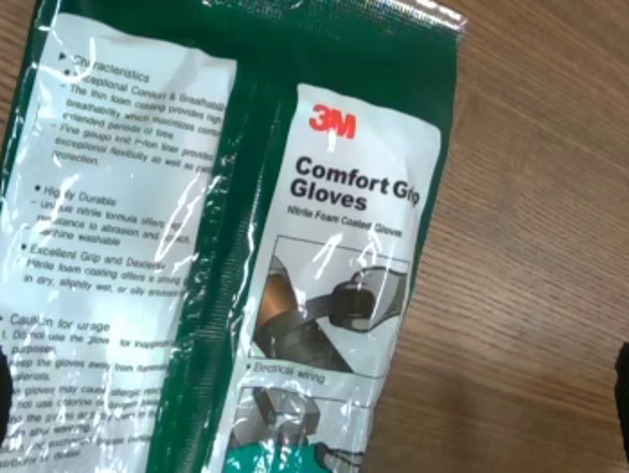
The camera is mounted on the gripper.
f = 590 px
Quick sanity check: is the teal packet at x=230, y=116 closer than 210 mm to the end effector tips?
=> yes
